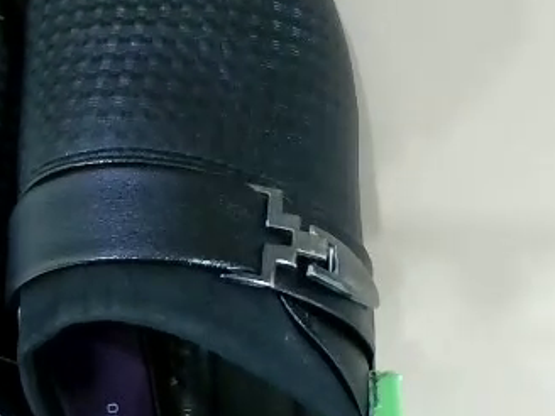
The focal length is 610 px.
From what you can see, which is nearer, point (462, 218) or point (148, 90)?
point (148, 90)

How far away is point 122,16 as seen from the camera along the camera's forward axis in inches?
5.49

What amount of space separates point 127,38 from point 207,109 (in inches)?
1.06

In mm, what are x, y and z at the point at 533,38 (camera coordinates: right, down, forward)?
(83, -56, 182)

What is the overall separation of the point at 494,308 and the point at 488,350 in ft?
0.052

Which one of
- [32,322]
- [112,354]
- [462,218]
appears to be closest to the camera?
[32,322]

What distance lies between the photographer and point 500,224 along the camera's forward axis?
0.194 metres

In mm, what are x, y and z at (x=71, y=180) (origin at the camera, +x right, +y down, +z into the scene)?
(-43, -6, 124)

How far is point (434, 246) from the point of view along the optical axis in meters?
0.198

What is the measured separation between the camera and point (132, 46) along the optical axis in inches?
5.39

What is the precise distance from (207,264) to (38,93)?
0.220 feet

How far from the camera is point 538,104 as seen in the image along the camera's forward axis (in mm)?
186

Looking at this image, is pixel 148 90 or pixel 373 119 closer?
pixel 148 90

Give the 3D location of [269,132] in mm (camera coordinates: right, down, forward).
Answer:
(-2, -17, 137)

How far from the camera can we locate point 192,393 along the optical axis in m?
0.143

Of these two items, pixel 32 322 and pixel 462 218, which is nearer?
pixel 32 322

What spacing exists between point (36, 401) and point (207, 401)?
0.136ft

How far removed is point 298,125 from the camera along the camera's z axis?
0.140 metres

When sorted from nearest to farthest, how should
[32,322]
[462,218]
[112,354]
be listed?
1. [32,322]
2. [112,354]
3. [462,218]

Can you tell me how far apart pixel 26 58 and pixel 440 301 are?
0.151 m

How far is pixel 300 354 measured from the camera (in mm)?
111

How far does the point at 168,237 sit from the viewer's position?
0.114 meters
